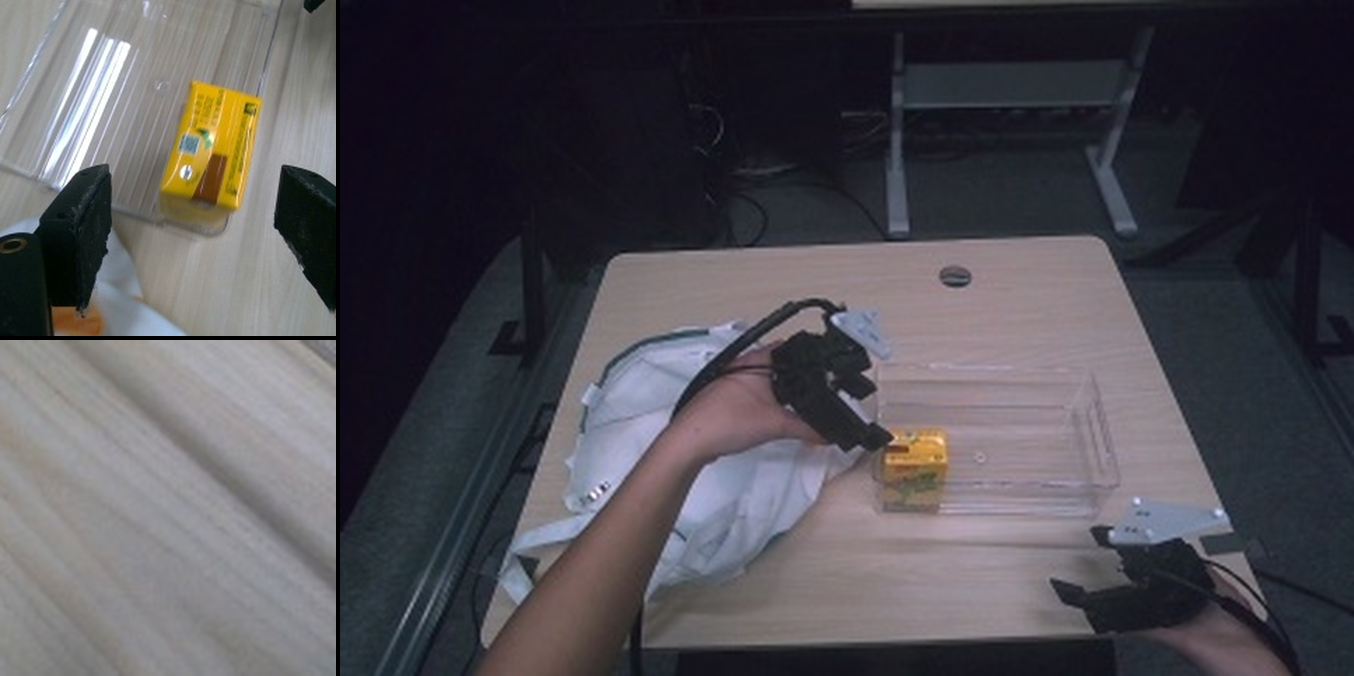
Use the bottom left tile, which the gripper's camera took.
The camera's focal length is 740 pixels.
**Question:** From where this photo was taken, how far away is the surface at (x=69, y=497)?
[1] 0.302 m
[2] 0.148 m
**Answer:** [2] 0.148 m

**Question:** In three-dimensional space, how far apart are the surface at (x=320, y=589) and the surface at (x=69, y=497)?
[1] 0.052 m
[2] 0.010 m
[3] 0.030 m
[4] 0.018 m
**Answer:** [1] 0.052 m

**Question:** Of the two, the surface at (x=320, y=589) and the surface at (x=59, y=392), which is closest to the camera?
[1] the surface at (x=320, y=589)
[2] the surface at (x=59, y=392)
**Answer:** [1] the surface at (x=320, y=589)

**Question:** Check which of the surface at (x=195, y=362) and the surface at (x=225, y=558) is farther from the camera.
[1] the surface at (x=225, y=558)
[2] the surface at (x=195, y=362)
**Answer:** [2] the surface at (x=195, y=362)

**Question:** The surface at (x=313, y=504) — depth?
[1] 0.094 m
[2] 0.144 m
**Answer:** [2] 0.144 m

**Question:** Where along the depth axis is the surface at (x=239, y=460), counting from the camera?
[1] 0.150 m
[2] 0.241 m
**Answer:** [1] 0.150 m

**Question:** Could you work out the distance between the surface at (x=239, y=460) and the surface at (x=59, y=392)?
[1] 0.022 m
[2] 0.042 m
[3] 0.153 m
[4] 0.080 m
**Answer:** [2] 0.042 m

